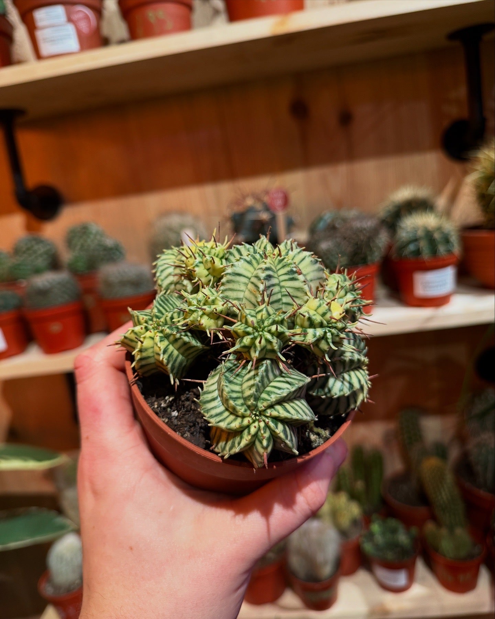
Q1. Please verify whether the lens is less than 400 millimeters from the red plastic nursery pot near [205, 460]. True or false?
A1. true

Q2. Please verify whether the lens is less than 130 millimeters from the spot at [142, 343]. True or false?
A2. false

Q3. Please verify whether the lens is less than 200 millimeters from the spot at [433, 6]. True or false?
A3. false

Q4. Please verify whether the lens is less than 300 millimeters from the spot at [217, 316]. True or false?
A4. true

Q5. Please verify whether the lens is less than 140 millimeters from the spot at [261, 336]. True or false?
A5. false

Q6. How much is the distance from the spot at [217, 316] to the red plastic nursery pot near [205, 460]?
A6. In the real scene, the spot at [217, 316] and the red plastic nursery pot near [205, 460] are separated by 6.4 centimeters, point to point.

